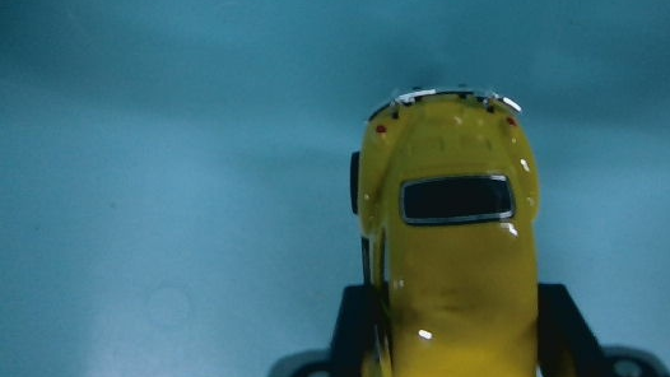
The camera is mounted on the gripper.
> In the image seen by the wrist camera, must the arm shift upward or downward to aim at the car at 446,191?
Move up in the image.
